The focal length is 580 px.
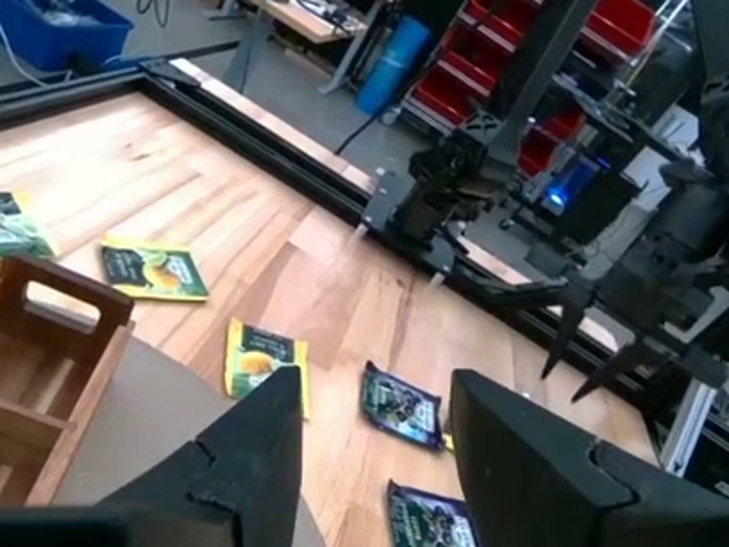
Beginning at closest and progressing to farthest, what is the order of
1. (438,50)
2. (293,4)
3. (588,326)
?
(588,326), (293,4), (438,50)

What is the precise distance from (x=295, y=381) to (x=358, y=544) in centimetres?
28.6

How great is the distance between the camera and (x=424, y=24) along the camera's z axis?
3968 millimetres

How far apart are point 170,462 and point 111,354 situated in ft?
0.813

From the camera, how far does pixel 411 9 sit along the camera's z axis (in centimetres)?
396.0

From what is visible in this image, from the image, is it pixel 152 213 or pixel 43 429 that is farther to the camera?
pixel 152 213

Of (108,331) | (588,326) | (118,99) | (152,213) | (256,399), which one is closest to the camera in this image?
(256,399)

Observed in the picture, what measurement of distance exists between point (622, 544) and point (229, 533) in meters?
0.038

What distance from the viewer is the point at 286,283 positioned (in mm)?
525

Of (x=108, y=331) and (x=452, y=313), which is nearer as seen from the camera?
(x=108, y=331)

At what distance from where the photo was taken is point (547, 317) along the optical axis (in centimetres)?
74.4

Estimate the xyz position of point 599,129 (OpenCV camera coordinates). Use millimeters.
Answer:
(1500, -919, 3853)

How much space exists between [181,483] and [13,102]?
0.539m

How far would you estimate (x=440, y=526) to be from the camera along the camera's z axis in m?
0.389

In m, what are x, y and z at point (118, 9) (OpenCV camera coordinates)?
(-1.299, -1.390, 3.016)

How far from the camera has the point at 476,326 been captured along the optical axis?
0.663 metres

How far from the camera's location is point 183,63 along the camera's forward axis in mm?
782

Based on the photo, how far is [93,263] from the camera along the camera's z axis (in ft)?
1.335

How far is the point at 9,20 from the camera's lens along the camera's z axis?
224.8 cm

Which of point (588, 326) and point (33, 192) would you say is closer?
point (33, 192)

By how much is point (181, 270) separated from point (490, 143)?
1.132 feet

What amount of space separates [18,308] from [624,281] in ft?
1.395

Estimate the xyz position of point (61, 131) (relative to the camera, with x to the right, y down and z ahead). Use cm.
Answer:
(-27.8, -13.0, 51.6)
